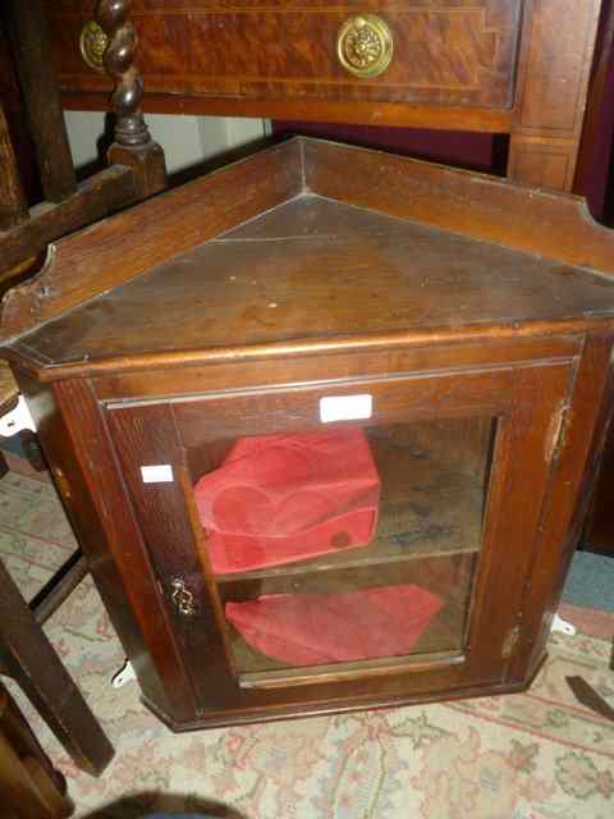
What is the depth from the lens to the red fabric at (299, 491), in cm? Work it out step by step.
Edges: (198, 514), (379, 478)
Real span parallel to the image plane ~ 25.7 cm
Apparent span = sqrt((379 - 198)**2 + (514 - 478)**2) = 185 px
Focal length ~ 690 px
Distance from the camera = focal length * real span / apparent span = 690 * 25.7 / 185 = 95.9 cm
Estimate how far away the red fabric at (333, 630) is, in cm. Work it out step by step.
Edges: (228, 620), (442, 605)
Real span parallel to the image plane ~ 34.1 cm
Apparent span = sqrt((442 - 228)**2 + (620 - 605)**2) = 215 px
Distance from the camera = focal length * real span / apparent span = 690 * 34.1 / 215 = 109.4 cm
